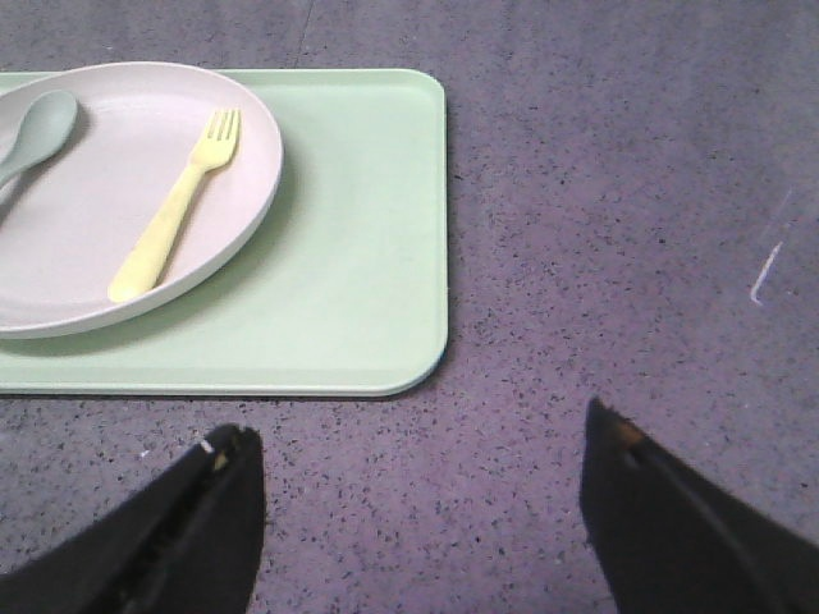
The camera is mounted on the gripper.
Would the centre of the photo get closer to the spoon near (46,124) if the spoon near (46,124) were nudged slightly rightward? yes
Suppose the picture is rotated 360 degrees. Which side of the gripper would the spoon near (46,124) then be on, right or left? left
